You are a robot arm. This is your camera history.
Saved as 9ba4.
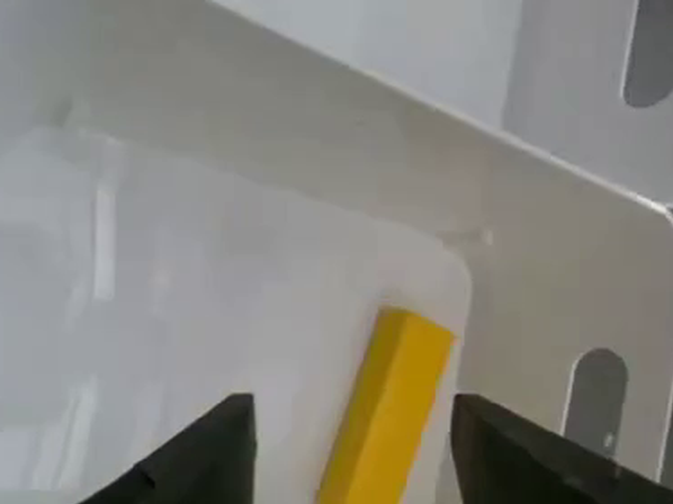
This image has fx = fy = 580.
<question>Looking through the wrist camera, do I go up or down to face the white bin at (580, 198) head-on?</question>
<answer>up</answer>
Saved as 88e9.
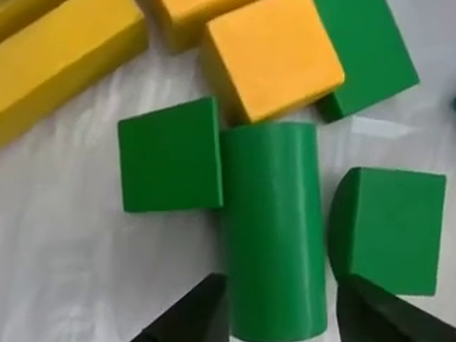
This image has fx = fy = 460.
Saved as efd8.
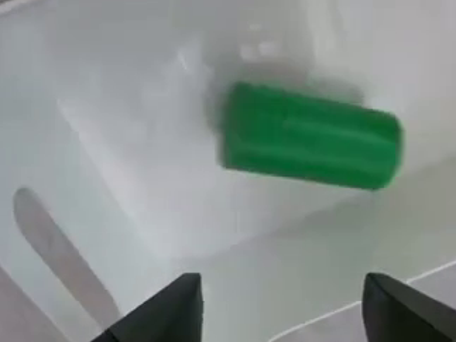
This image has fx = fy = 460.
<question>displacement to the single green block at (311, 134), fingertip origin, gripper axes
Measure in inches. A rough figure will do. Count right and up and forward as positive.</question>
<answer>[1, 1, 3]</answer>
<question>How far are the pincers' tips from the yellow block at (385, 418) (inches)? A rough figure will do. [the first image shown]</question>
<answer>4</answer>
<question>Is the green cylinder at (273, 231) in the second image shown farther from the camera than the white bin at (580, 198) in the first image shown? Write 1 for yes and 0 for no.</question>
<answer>0</answer>
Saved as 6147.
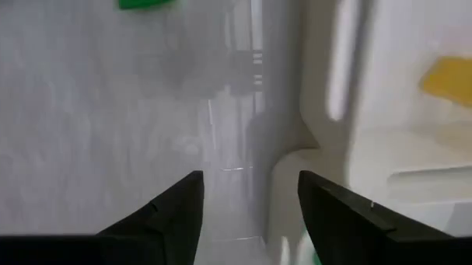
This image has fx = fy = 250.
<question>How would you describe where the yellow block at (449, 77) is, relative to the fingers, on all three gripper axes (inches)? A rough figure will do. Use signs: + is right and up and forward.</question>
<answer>[6, 1, 3]</answer>
